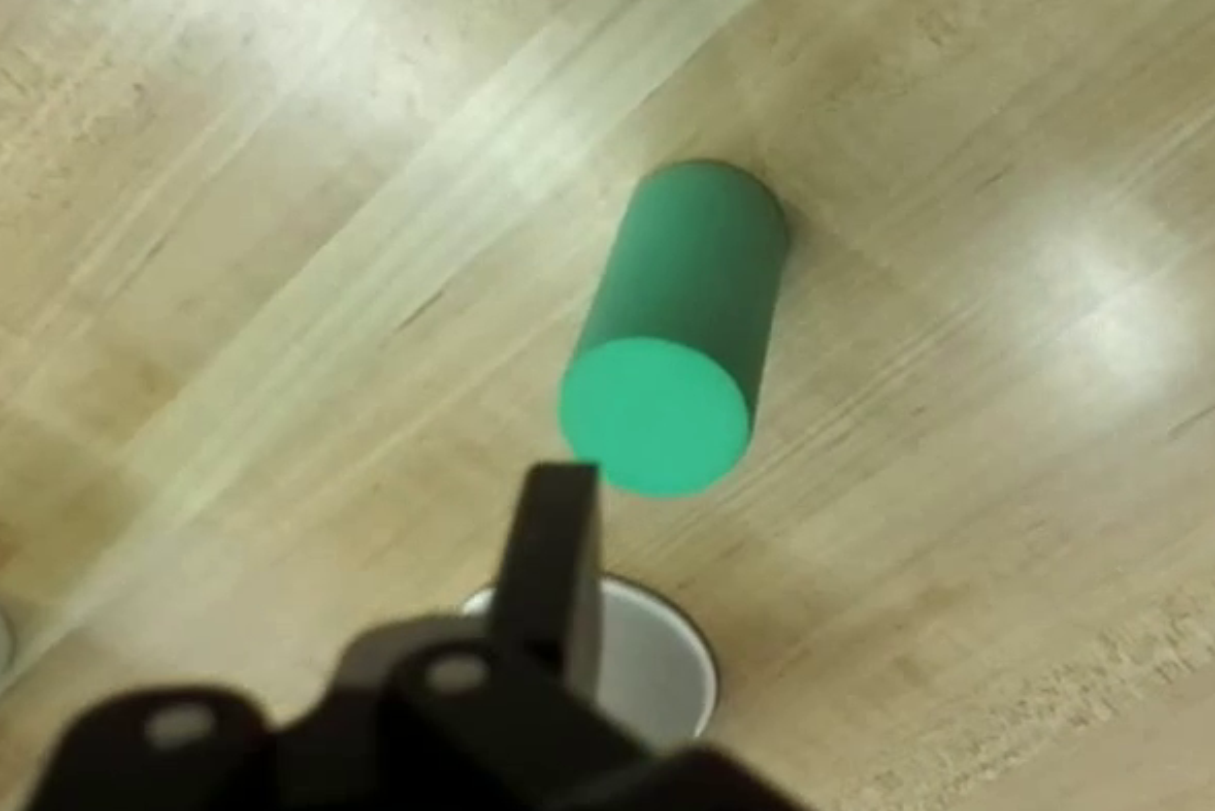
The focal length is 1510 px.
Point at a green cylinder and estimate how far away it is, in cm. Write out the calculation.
Position in the image: (669, 353)
Opposite edges: (595, 297), (765, 360)
Span in pixels = sqrt((765 - 595)**2 + (360 - 297)**2) = 181 px
Physical span ~ 3.5 cm
Distance from the camera = focal length * physical span / span in pixels = 1510 * 3.5 / 181 = 29.2 cm
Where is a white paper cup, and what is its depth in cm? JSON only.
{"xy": [661, 673], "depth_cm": 40.4}
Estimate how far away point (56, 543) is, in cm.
43.5
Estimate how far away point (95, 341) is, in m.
0.394
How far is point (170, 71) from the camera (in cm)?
35.0
